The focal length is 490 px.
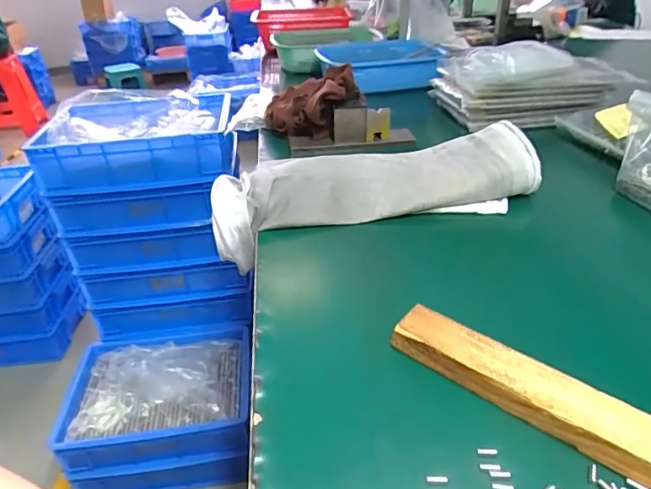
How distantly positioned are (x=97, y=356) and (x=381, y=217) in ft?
2.930

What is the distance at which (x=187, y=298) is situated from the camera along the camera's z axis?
46.27 inches

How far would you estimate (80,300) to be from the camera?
1.529 meters

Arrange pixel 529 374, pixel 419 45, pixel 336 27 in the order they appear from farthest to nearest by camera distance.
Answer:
pixel 336 27, pixel 419 45, pixel 529 374

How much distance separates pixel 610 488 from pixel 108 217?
0.988 metres

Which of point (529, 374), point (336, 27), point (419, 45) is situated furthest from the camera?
point (336, 27)

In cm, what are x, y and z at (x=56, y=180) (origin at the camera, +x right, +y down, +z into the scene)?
(-54.0, -12.8, 97.3)

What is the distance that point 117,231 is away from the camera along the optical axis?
3.422 feet

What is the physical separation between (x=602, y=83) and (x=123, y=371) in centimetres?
110.9

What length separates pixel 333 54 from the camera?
113.7cm

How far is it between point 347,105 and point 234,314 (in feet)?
2.135

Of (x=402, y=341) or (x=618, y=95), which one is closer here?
(x=402, y=341)

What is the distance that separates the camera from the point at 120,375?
3.599 feet

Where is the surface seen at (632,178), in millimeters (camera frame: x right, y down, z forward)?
(380, -82, 599)

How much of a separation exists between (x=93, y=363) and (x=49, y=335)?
1.028ft

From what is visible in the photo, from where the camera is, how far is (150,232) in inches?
41.59

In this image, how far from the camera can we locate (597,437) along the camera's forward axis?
31.4 centimetres

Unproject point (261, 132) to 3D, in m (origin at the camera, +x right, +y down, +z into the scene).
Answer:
(-0.116, -0.203, 0.882)

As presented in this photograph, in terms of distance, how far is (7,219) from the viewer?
1.223m

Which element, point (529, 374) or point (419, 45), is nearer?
point (529, 374)

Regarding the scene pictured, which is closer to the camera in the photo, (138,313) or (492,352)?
(492,352)

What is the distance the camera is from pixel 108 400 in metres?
1.060

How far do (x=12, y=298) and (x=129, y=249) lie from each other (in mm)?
469
